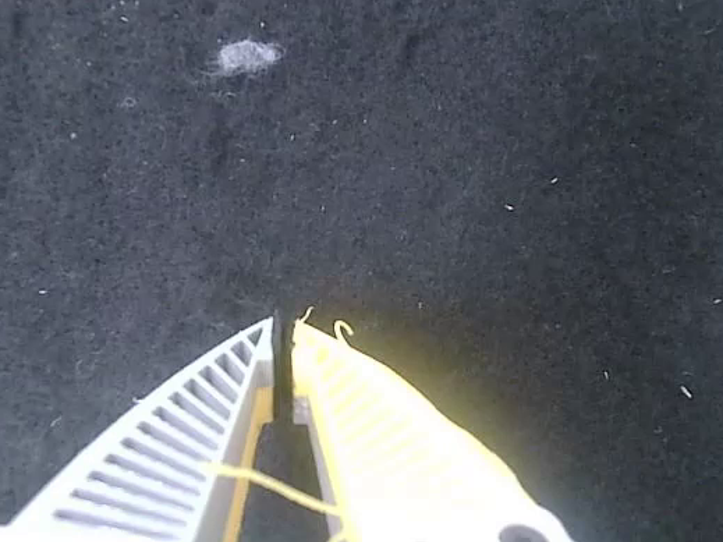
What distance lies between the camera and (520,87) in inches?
5.76

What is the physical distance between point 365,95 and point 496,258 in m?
0.048

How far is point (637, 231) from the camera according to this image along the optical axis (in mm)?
146

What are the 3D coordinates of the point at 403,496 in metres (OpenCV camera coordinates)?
(0.005, 0.029, 0.083)

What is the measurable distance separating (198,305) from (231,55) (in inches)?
2.30

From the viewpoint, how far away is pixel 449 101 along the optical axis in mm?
145

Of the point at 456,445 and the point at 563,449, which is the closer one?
the point at 456,445

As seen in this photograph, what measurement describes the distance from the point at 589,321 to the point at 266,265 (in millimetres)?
73

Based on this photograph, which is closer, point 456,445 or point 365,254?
point 456,445

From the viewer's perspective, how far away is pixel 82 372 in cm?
13.5

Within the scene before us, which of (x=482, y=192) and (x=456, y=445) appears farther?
(x=482, y=192)

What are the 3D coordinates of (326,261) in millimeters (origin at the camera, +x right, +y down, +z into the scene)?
(-8, -2, 141)

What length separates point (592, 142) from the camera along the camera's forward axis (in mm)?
147

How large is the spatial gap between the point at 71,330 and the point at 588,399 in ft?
0.373

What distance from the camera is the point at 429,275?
0.142 metres

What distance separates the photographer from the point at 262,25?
14.6 cm

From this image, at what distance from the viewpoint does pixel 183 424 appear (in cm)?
9.9

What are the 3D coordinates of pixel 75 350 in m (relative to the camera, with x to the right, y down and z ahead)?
(-0.061, 0.017, 0.136)

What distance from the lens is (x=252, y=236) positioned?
14.1cm

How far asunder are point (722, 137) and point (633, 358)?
0.056 metres

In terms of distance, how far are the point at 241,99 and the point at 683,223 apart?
105 millimetres
